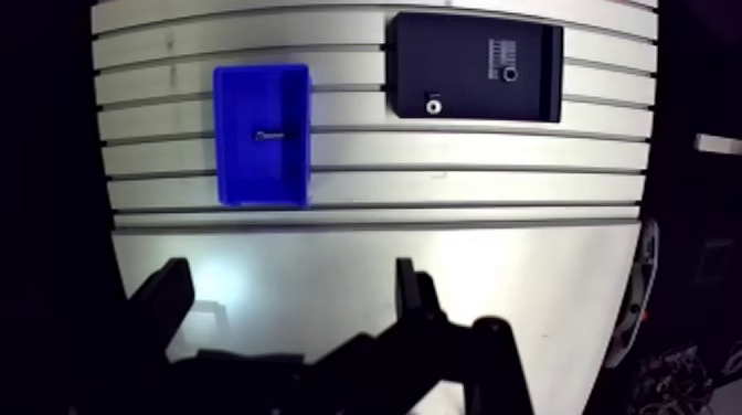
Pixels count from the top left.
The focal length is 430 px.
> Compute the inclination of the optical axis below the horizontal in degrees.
about 73°
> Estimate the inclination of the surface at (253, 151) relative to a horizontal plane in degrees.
about 3°
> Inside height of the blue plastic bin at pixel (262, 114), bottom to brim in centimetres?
about 7.1 cm
